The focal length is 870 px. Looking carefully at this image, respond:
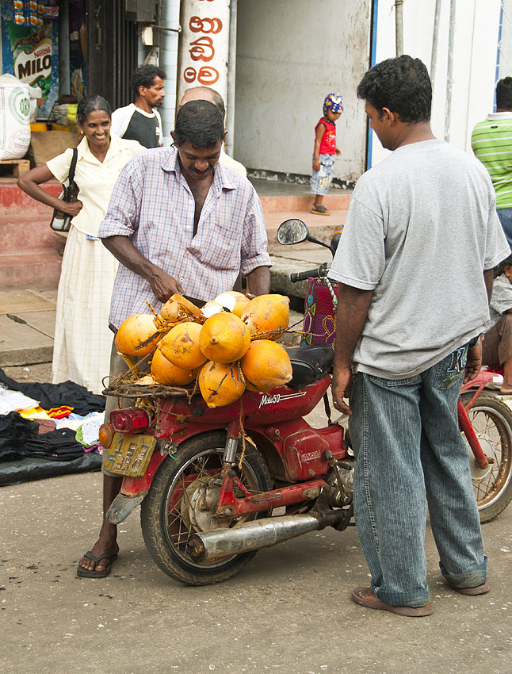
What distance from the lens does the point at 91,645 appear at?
3049 mm

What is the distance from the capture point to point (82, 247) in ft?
19.5

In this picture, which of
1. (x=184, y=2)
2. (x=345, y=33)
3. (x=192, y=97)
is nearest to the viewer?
(x=192, y=97)

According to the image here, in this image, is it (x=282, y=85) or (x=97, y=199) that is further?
(x=282, y=85)

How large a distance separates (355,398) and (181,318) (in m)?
0.73

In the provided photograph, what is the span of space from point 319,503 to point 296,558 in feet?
1.01

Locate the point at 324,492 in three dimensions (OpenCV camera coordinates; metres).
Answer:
(0.29, 0.66, 3.71)

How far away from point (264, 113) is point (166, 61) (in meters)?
4.44

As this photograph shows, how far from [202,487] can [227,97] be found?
618 cm

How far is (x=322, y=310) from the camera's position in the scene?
3947mm

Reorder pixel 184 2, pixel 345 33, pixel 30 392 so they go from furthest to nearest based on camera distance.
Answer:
pixel 345 33 > pixel 184 2 > pixel 30 392

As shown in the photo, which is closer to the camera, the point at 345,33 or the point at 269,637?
the point at 269,637

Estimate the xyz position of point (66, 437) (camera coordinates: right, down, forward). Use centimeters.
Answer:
(-110, 59, 507)

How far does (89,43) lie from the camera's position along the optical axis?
29.5ft

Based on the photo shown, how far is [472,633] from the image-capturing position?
10.5 feet

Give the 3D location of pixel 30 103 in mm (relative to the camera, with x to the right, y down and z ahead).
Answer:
(-2467, -2553, 9500)

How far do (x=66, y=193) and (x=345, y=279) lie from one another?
3434mm

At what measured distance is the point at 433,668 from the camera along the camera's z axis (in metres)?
2.96

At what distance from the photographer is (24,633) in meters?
3.12

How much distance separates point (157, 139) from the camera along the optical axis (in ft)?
22.5

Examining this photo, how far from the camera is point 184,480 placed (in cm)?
346

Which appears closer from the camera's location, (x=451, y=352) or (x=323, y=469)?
(x=451, y=352)

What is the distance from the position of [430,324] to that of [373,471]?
1.95 feet
